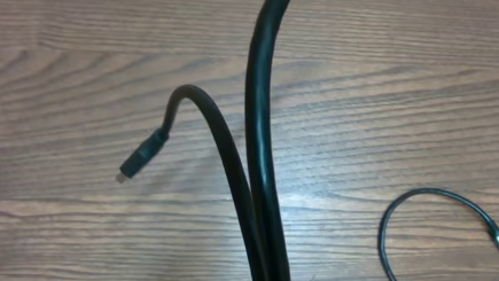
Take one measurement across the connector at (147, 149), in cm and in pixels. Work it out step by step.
Real span ≈ 5.5 cm
Edge pixels: (117, 180), (166, 131)
Span in pixels = √((166 − 117)² + (180 − 131)²) = 69 px
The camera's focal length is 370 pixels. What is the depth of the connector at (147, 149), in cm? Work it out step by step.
Depth = focal length × real span ÷ span in pixels = 370 × 5.5 ÷ 69 = 29.5 cm
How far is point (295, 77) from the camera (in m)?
0.333
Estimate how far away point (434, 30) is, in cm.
36.4
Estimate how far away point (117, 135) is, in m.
0.301
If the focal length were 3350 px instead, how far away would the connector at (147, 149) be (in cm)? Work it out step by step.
Depth = focal length × real span ÷ span in pixels = 3350 × 5.5 ÷ 69 = 267.0 cm
